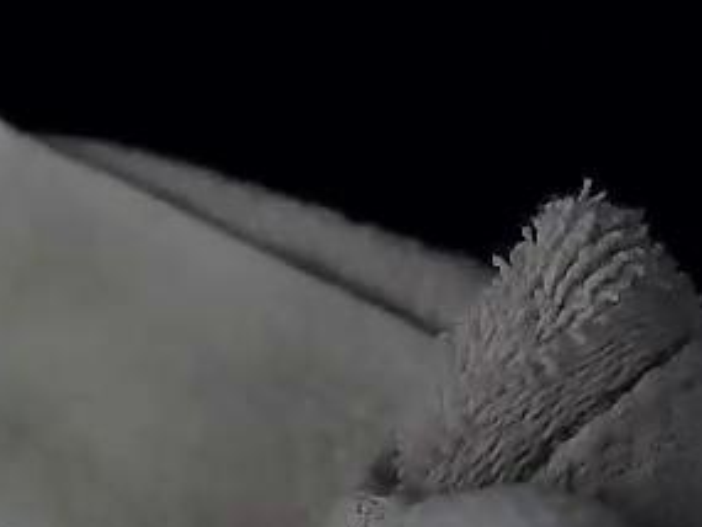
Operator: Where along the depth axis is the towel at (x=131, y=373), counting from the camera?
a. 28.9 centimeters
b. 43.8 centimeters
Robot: a
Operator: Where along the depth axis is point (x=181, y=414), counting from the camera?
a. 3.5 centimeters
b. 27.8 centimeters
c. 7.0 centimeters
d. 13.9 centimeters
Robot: b
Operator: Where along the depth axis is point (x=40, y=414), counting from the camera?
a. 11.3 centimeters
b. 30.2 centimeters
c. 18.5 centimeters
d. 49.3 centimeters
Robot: b
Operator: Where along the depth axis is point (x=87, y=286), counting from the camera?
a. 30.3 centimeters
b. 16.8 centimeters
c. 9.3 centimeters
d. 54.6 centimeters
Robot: a
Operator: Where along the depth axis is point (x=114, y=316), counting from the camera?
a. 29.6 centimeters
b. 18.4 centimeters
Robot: a
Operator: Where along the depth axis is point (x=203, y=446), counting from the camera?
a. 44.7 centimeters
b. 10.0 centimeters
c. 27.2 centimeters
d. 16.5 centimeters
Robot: c
